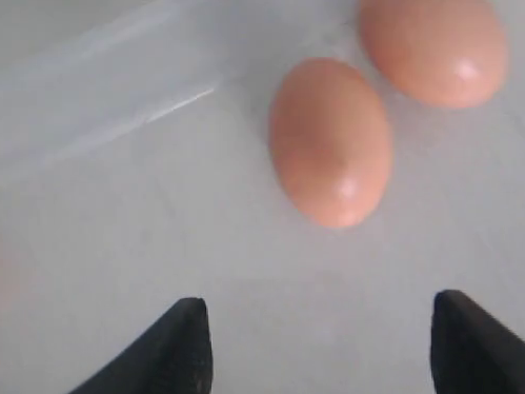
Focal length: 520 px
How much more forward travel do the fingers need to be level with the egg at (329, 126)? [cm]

~6.6 cm.

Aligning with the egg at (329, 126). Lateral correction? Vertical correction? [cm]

0.5 cm right, 3.2 cm up.

